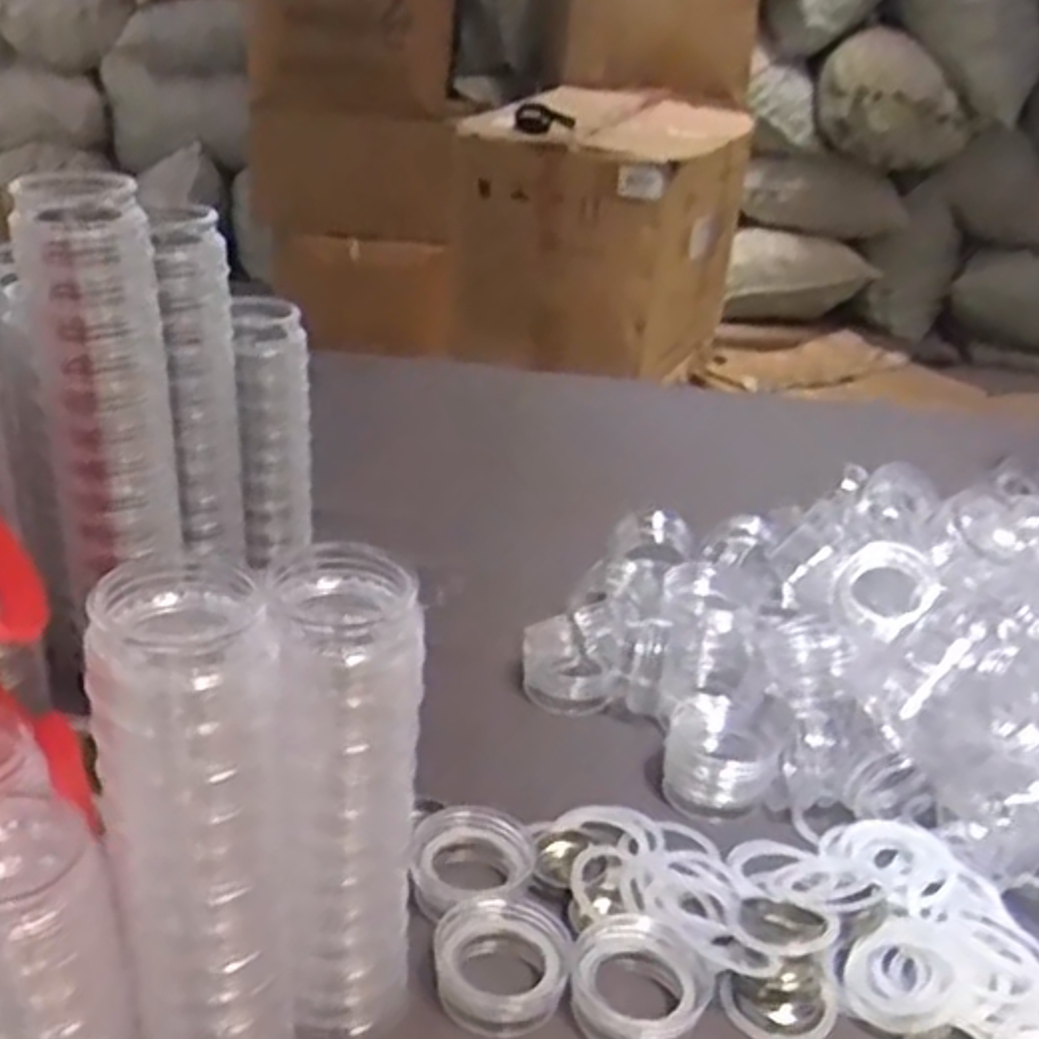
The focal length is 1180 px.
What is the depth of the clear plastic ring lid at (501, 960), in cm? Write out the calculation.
Opposite edges: (432, 968), (570, 968)
Actual span: about 7.0 cm
Apparent span = 570 - 432 = 138 px
Distance from the camera = focal length * actual span / apparent span = 1180 * 7.0 / 138 = 59.9 cm
